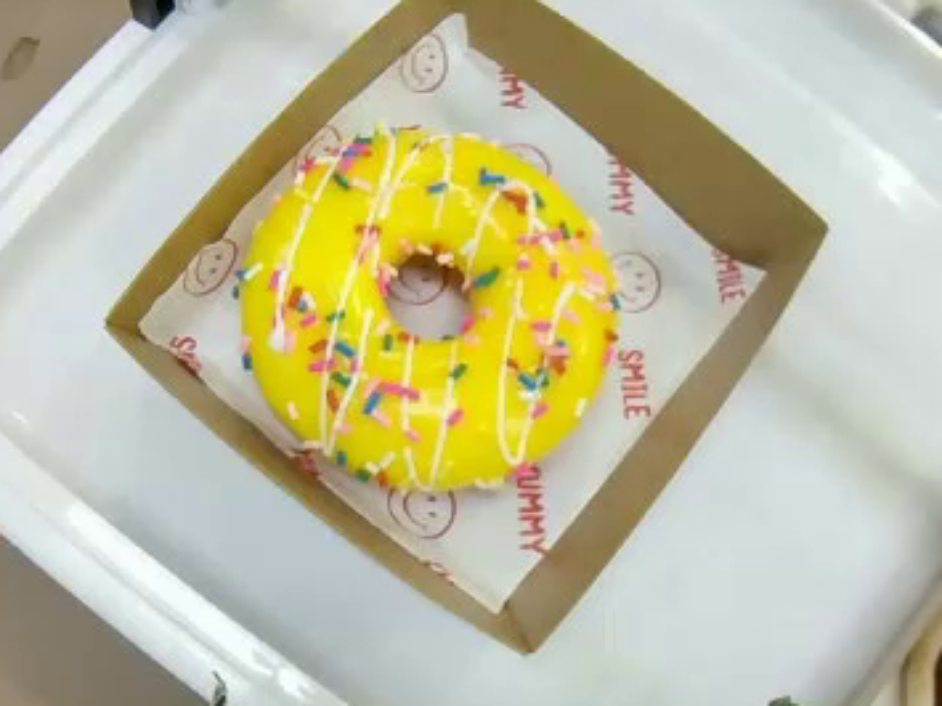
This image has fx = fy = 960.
A grasp on the yellow donut at pixel (412,412) requires a jaw opening of about 8.8 centimeters.
The camera's distance to the yellow donut at pixel (412,412) comes out to 21.7 centimeters.
